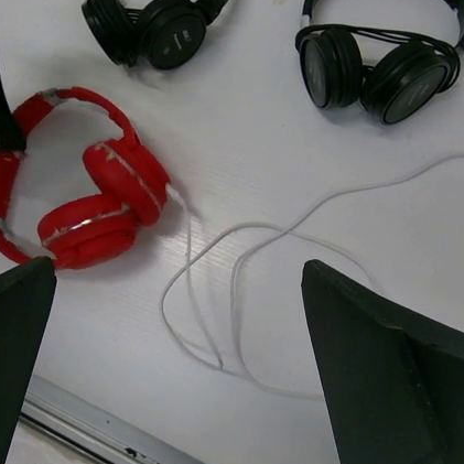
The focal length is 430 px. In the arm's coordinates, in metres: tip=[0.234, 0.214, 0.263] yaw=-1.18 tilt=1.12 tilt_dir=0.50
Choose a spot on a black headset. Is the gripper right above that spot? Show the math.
Black headset: pixel (421, 67)
Spot straight below the gripper: (246, 300)
Offset right in the picture ≈ 0.147 m
Offset up in the picture ≈ 0.175 m
Picture right, in the arm's axes = (cos(yaw), sin(yaw)) = (cos(-1.18), sin(-1.18)) = (0.381, -0.925)
Picture up, in the arm's axes = (-sin(yaw), cos(yaw)) = (0.925, 0.381)
Move = offset right × picture right + offset up × picture up = 0.147 × (0.381, -0.925) + 0.175 × (0.925, 0.381) = (0.218, -0.069) m
Target = tip + move = (0.234, 0.214) + (0.218, -0.069) = (0.452, 0.145) m
Distance to move = √(0.218² + (-0.069)²) = 0.229 m
Lined up (within 0.02 m)? 0.229 ≥ 0.02, so no
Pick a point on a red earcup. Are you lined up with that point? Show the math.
Red earcup: pixel (88, 232)
Spot straight below the gripper: (246, 300)
Offset right in the picture ≈ -0.118 m
Offset up in the picture ≈ 0.051 m
Picture right, in the arm's axes = (cos(yaw), sin(yaw)) = (cos(-1.18), sin(-1.18)) = (0.381, -0.925)
Picture up, in the arm's axes = (-sin(yaw), cos(yaw)) = (0.925, 0.381)
Move = offset right × picture right + offset up × picture up = -0.118 × (0.381, -0.925) + 0.051 × (0.925, 0.381) = (0.002, 0.129) m
Target = tip + move = (0.234, 0.214) + (0.002, 0.129) = (0.236, 0.343) m
Distance to move = √(0.002² + 0.129²) = 0.129 m
Lined up (within 0.02 m)? 0.129 ≥ 0.02, so no
